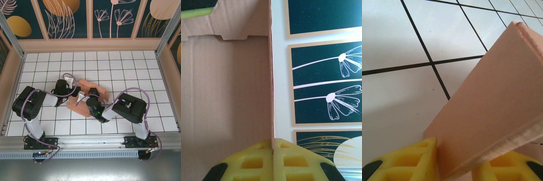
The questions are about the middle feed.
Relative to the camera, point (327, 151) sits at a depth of 0.662m.
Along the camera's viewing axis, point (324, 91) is 0.547m out.
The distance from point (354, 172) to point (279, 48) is 0.647m.
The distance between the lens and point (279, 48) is 0.500m.
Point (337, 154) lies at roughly 0.663m from the camera.
